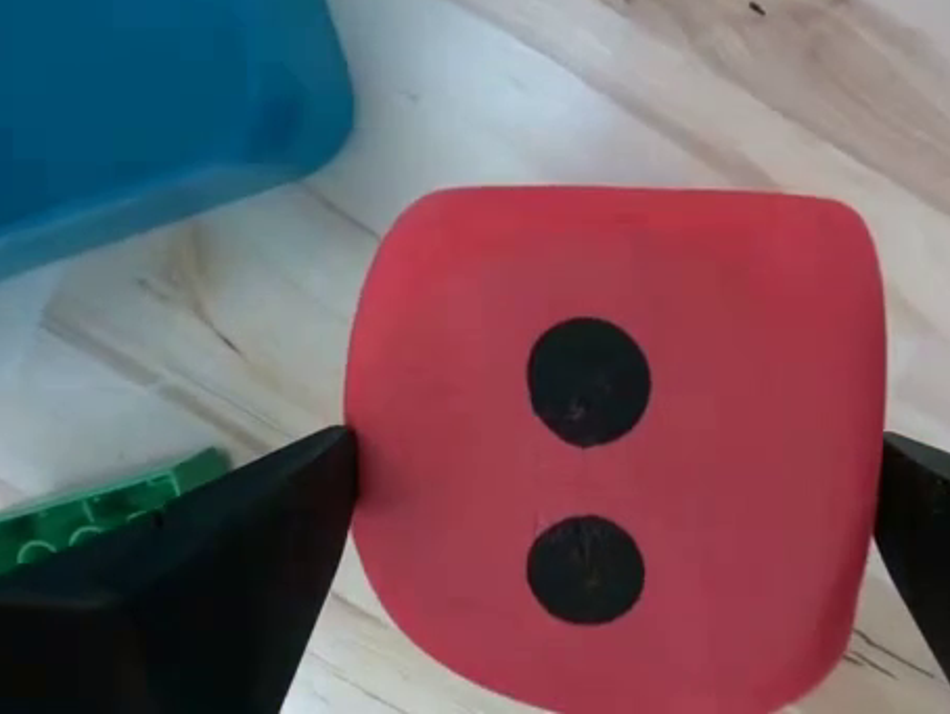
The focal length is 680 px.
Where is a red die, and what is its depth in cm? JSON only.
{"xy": [609, 442], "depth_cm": 9.8}
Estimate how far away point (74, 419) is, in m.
0.198
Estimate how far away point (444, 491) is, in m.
0.103
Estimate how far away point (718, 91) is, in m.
0.167
